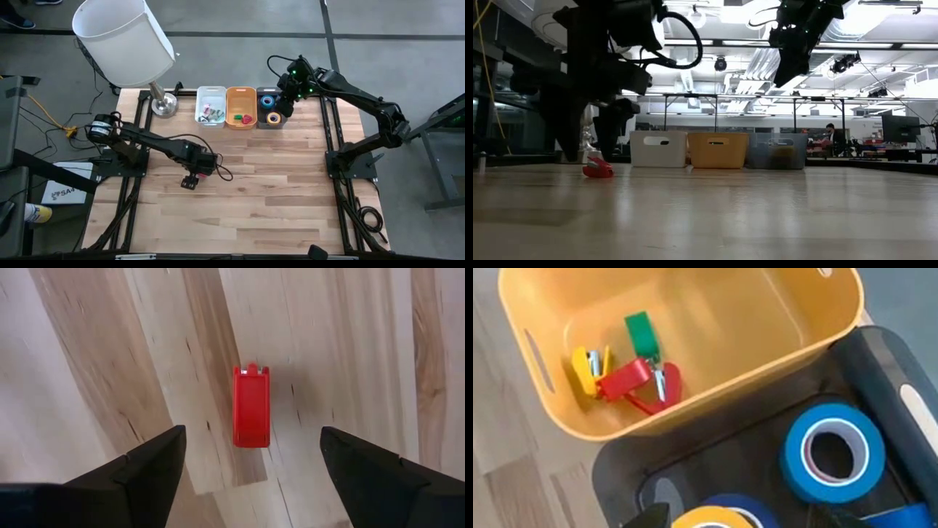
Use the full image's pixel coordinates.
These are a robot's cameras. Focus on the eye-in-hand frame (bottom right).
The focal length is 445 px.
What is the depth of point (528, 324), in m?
0.286
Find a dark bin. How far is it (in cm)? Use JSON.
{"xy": [930, 443], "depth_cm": 27.1}
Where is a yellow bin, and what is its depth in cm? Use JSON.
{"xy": [709, 291], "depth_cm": 35.3}
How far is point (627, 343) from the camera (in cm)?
34.2
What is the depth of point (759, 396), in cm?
33.3
